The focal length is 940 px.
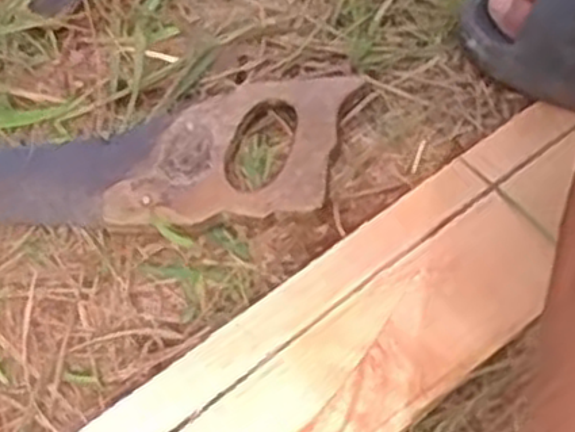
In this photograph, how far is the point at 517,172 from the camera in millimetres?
596

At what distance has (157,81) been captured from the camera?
2.088 feet

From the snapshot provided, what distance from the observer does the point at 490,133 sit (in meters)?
0.61

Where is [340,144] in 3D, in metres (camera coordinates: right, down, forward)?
(0.034, -0.047, 0.608)

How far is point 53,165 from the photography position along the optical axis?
60.9cm

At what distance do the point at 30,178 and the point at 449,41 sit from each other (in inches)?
11.82

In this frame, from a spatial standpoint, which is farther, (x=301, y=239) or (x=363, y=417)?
(x=301, y=239)

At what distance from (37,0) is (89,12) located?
0.140 ft

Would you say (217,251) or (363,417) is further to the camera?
(217,251)

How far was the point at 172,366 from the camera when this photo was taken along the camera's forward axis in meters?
0.53

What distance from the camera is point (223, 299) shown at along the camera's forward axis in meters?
0.56

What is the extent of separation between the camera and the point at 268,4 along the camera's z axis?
26.43 inches

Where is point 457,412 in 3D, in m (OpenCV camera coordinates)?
(0.092, 0.105, 0.520)

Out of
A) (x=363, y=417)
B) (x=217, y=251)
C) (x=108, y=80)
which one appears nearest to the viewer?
(x=363, y=417)

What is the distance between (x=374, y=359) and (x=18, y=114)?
0.29m

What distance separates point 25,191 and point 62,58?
111mm

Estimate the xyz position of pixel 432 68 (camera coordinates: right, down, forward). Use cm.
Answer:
(9.9, -10.1, 63.9)

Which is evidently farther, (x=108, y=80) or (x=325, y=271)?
(x=108, y=80)

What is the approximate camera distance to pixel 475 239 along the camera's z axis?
0.57 m

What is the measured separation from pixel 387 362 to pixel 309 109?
0.572ft

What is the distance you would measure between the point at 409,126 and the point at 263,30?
128 mm

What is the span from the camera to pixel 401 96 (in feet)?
2.06

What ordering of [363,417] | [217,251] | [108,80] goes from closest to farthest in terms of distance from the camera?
[363,417], [217,251], [108,80]
